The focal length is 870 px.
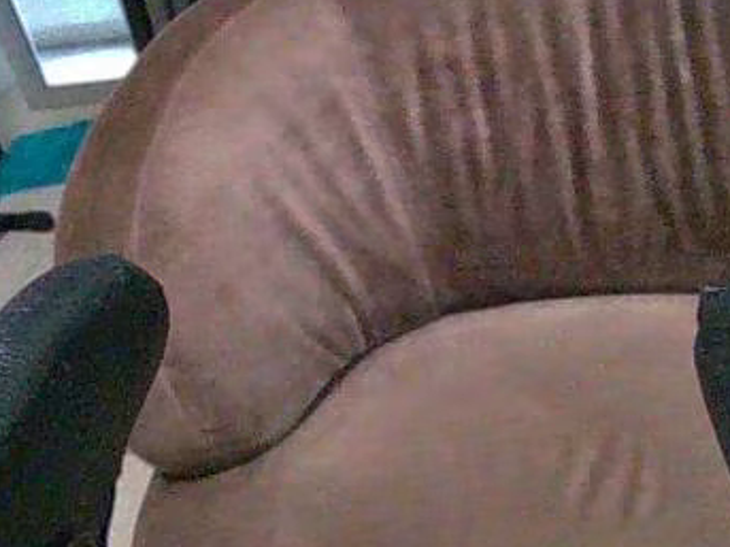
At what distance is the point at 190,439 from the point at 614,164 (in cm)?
40.6

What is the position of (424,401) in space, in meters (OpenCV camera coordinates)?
(0.047, 0.102, 0.697)

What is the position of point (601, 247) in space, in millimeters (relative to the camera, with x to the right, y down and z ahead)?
(203, -22, 749)

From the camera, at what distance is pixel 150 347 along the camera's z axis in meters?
0.10

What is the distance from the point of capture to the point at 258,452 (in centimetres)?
69.4

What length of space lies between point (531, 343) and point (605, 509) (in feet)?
0.62

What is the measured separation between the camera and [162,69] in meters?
0.68

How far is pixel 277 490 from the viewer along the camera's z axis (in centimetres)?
65.5

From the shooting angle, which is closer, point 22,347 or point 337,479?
point 22,347

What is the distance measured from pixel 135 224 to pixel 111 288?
1.830ft

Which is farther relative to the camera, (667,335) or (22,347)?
(667,335)

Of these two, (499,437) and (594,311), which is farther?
(594,311)

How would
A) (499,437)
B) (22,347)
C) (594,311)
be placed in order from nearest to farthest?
(22,347) < (499,437) < (594,311)

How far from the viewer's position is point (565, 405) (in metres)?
0.66

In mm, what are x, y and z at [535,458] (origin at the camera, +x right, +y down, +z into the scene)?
(120, 131, 618)

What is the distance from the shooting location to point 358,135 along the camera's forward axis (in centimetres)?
71.5

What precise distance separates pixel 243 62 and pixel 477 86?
19.3 centimetres

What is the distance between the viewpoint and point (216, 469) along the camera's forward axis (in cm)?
68.9

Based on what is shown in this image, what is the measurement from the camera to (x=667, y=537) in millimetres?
545

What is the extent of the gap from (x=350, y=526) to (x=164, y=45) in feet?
1.32

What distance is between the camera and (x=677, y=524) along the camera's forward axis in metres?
0.55

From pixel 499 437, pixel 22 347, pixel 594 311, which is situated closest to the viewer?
pixel 22 347

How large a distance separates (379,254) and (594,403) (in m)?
0.21
